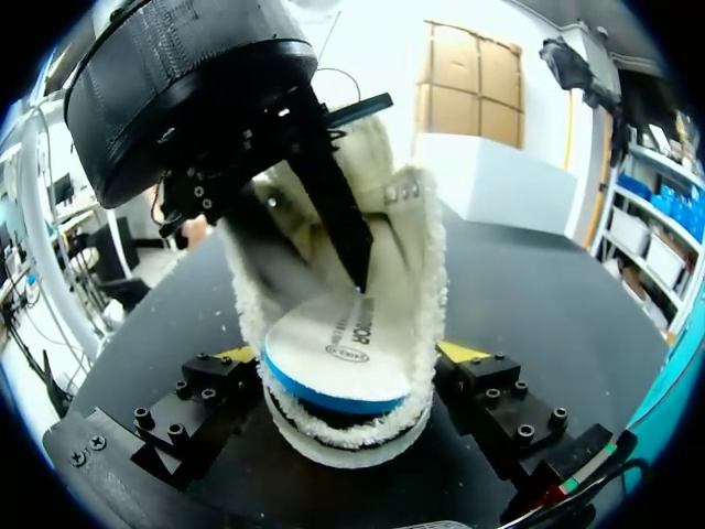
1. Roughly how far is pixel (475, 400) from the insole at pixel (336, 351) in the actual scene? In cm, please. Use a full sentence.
Pixel (475, 400) and the insole at pixel (336, 351) are 5.4 cm apart.
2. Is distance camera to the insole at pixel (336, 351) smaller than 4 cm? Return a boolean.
False
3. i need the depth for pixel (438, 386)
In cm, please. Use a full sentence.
Seen from the camera, pixel (438, 386) lies at a depth of 8.8 cm.
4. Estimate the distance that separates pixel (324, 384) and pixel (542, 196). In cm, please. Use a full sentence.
The vector from pixel (324, 384) to pixel (542, 196) has a length of 48.0 cm.
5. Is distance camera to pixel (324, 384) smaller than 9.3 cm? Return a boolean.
True
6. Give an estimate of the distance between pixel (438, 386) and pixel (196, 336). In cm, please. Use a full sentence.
The distance of pixel (438, 386) from pixel (196, 336) is about 15.2 cm.
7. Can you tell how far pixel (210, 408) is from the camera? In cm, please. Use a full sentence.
Pixel (210, 408) lies at roughly 5.4 cm from the camera.
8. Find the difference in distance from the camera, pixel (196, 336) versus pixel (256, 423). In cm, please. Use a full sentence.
Relative to the camera, pixel (196, 336) is deeper than pixel (256, 423) by 4.2 cm.
